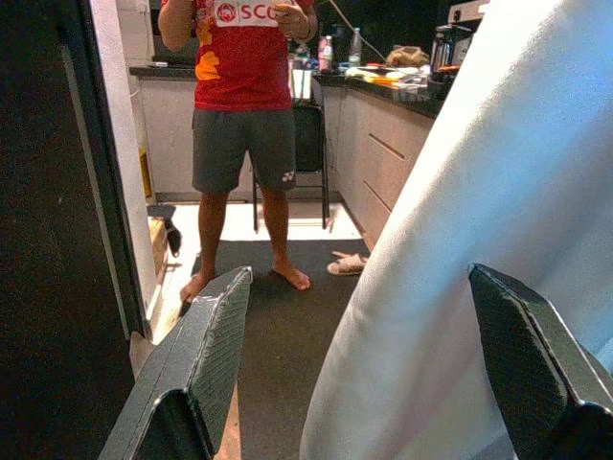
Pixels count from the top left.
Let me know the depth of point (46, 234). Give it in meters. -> about 0.300 m
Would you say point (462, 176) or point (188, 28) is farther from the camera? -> point (188, 28)
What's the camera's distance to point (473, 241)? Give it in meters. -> about 0.106 m
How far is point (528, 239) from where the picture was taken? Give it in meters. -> about 0.104 m
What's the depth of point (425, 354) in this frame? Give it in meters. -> about 0.119 m
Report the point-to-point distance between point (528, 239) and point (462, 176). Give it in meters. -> about 0.024 m
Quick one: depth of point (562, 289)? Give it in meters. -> about 0.107 m
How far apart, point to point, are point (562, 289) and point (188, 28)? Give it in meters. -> about 1.209 m
